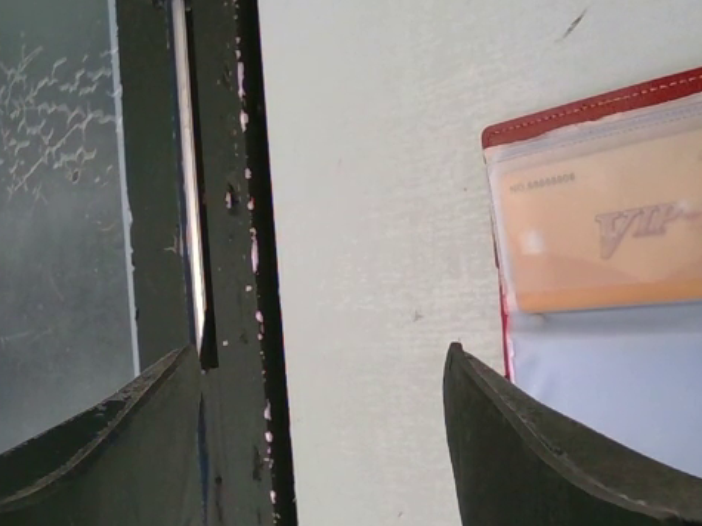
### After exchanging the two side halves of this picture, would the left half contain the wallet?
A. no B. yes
B

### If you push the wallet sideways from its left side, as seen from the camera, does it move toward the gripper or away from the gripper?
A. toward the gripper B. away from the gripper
B

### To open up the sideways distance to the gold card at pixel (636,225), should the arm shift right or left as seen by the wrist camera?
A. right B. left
B

